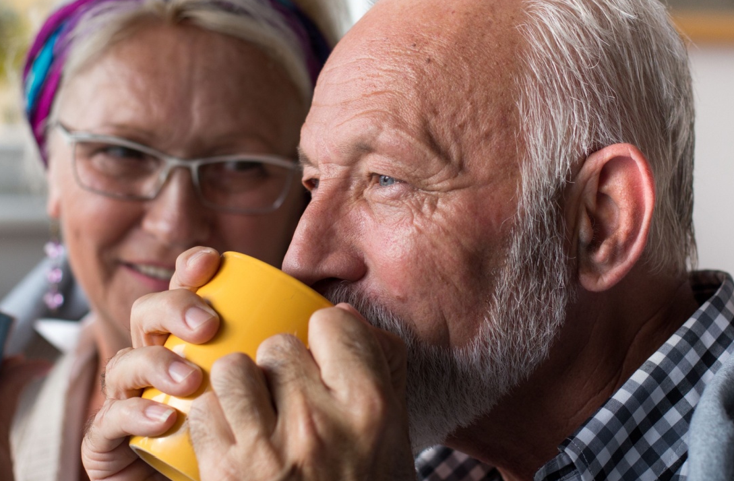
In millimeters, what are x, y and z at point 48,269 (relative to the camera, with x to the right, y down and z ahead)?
(-558, 52, 1541)

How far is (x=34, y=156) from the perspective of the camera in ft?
4.85

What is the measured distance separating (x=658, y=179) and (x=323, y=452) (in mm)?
440

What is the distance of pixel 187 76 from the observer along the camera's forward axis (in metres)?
1.18

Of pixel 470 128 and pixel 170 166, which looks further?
pixel 170 166

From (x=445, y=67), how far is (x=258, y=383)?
327 mm

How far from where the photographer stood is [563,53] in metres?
0.80

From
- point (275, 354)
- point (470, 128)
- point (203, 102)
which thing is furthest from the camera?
point (203, 102)

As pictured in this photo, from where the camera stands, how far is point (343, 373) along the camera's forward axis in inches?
25.1

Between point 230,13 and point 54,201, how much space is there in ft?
1.35

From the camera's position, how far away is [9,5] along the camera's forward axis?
87.8 inches

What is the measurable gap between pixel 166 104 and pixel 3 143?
1.34m

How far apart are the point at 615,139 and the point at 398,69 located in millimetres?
205

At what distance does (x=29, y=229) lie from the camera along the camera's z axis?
2140 mm

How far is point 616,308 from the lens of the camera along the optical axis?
0.88 metres

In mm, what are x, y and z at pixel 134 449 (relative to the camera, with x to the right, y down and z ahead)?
(-212, 191, 809)

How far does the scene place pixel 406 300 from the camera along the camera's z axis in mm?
780

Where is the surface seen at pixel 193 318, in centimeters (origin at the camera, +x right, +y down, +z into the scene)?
(-14, 6, 69)

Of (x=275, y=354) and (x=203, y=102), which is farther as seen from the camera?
(x=203, y=102)

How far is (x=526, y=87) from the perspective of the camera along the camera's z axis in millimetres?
793

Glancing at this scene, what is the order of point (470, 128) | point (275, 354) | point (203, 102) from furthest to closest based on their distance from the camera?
point (203, 102) > point (470, 128) > point (275, 354)

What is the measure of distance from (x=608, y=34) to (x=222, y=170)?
583mm
